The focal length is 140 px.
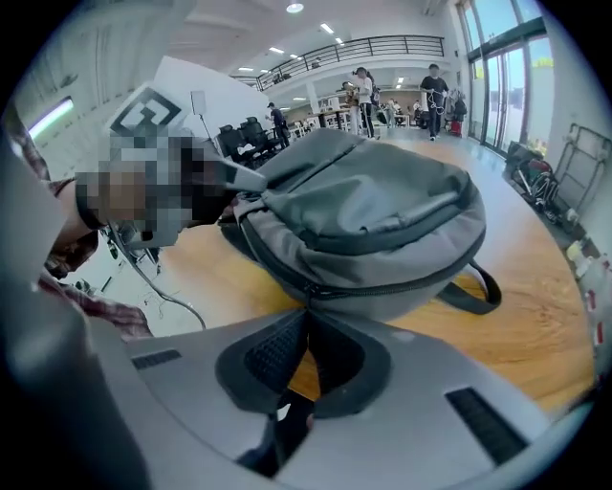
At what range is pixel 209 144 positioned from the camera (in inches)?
91.73

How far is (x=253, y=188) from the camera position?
0.564ft

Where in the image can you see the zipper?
[410,283]

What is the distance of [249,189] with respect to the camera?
16.8 centimetres

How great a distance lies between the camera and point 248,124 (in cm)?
270.4
